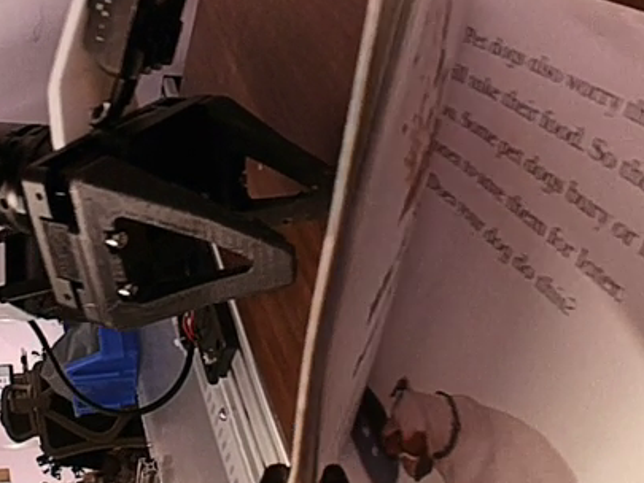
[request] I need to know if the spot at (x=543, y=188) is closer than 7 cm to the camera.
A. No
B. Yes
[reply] A.
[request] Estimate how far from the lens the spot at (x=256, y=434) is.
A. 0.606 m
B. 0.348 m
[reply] B.
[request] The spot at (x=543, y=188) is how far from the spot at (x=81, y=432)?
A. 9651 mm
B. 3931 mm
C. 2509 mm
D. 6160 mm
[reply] C.
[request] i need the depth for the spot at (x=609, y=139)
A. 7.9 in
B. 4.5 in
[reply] B.
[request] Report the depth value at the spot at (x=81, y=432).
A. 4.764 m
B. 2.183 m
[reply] B.
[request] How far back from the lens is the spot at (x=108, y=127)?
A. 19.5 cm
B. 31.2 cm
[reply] A.
